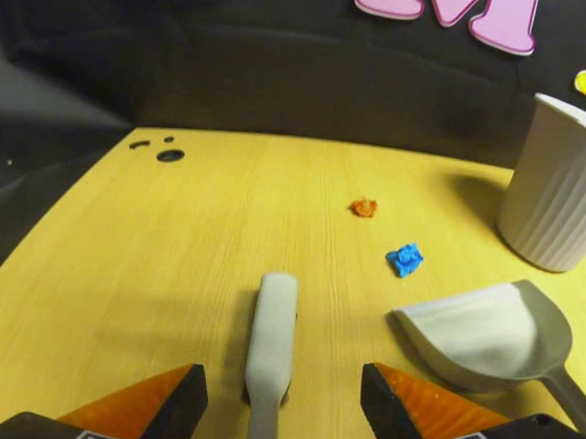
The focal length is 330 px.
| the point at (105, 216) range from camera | 44.1 cm |
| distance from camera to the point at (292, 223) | 46.0 cm |
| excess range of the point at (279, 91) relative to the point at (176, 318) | 29.6 cm |
